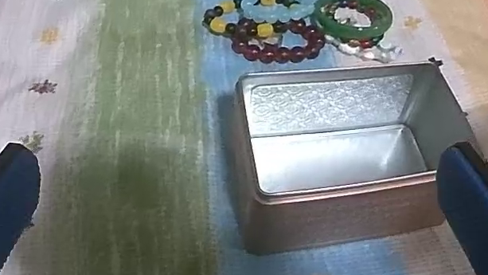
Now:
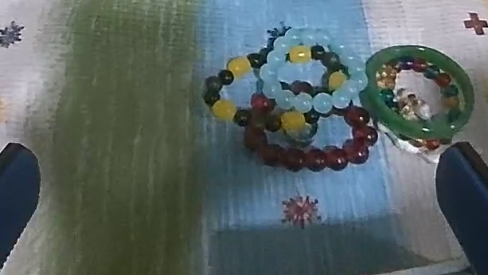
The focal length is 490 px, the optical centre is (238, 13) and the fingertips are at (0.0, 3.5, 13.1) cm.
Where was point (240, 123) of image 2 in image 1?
[229, 33]
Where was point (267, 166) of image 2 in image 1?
[249, 60]
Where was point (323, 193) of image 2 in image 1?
[287, 75]
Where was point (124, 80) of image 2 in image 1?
[146, 15]
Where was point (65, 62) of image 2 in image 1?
[105, 4]
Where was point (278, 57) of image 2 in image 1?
[252, 1]
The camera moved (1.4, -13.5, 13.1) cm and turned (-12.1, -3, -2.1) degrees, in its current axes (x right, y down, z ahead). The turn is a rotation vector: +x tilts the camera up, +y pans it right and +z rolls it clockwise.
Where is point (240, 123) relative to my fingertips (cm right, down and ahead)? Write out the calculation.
In image 1: (229, 33)
Lens distortion: small
Without the rotation = (229, 33) rotated by (12.1, 3, 2.1) degrees = (256, -71)
Shift in y = -71 − 123 = -194 px
Pixels from centre = -71 − 13 = -84 px
Depth = (focal length × move down − pixels from centre × move ahead) / shift = (490 × (-13.5) − (-84) × 13.1) / (-194) = (-6615 − (-1100.4)) / (-194) = -5514.6 / (-194) = 28.4 cm
Right of the camera = (x − centre x) × depth / focal length = (240 − 238) × 28.4 / 490 = 0.1 cm
Down from the camera = (y − centre y) × depth / focal length = (123 − 13) × 28.4 / 490 = 6.4 cm
Offset = (right, down, depth) − fingertips = (0.1, 6.4, 28.4) − (0.0, 3.5, 13.1) = (0.1, 2.9, 15.3) cm
Is that point where the fingertips would close? no
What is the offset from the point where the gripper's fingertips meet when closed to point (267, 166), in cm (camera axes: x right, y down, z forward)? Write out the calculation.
In image 1: (249, 60)
Lens distortion: small
Without the rotation = (249, 60) rotated by (12.1, 3, 2.1) degrees = (275, -43)
Shift in y = -43 − 166 = -209 px
Pixels from centre = -43 − 13 = -56 px
Depth = (focal length × move down − pixels from centre × move ahead) / shift = (490 × (-13.5) − (-56) × 13.1) / (-209) = (-6615 − (-733.6)) / (-209) = -5881.4 / (-209) = 28.1 cm
Right of the camera ≈ 1.8 cm
Down from the camera ≈ 9.1 cm
Offset = (right, down, depth) − fingertips = (1.8, 9.1, 28.1) − (0.0, 3.5, 13.1) = (1.8, 5.6, 15.0) cm
Is that point where the fingertips would close? no
